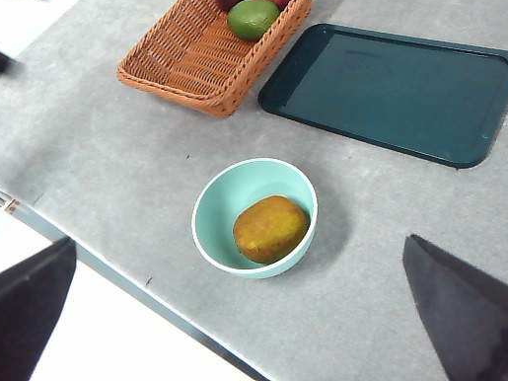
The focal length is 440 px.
Operator: If a marble started at the plate @ x=390, y=89 and rolled straight toward the left edge of the photo, would it cross the photo's centre line?
Robot: yes
Operator: Tapping the plate @ x=390, y=89 on its left edge sends it which way, toward the centre or away from the centre of the image?
Robot: away from the centre
